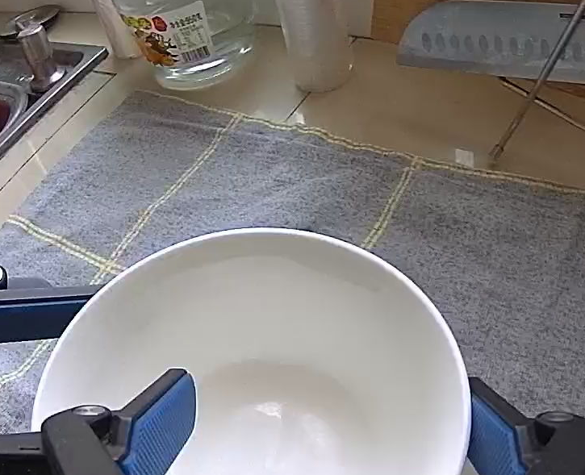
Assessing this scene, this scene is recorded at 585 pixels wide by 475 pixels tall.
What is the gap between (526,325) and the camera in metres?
0.290

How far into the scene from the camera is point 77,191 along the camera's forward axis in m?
0.435

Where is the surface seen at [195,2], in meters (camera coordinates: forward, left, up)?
(0.430, 0.075, 0.179)

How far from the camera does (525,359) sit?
27.9 cm

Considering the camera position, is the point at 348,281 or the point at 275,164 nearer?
the point at 348,281

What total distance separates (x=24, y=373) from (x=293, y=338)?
239 mm

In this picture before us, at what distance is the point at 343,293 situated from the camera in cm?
15.8

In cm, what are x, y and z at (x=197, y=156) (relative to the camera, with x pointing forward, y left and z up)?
(43.3, 7.0, 5.9)

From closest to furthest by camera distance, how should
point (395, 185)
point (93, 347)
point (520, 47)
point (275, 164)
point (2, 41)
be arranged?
1. point (93, 347)
2. point (520, 47)
3. point (395, 185)
4. point (275, 164)
5. point (2, 41)

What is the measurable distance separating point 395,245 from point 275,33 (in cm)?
27.8

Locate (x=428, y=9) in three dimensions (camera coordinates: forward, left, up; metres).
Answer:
(0.351, -0.084, 0.143)

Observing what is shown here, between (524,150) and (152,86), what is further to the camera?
(152,86)

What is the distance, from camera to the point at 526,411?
0.854 feet

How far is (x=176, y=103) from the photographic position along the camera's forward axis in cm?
47.9

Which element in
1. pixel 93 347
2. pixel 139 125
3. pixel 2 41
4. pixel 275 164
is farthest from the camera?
pixel 2 41

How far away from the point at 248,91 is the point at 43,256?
0.207m

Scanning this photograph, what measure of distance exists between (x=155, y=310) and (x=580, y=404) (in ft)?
0.684

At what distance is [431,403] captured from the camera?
5.23 inches

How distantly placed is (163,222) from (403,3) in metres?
0.213

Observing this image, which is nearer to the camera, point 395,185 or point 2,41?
point 395,185

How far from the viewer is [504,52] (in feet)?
1.095

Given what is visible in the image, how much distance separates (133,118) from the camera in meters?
0.481

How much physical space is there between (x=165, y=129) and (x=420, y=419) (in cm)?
37.3
